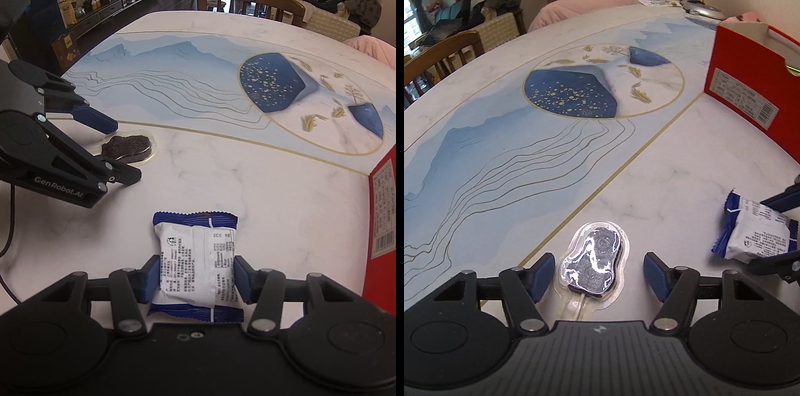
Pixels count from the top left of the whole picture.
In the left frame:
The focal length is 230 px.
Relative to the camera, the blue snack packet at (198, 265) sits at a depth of 137 millimeters.
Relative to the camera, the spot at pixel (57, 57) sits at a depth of 1555 millimeters.
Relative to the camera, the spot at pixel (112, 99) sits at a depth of 270 millimeters.
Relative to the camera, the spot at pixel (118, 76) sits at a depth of 297 millimeters.
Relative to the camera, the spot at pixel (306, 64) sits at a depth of 322 millimeters.
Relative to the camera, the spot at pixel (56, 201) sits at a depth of 200 millimeters.
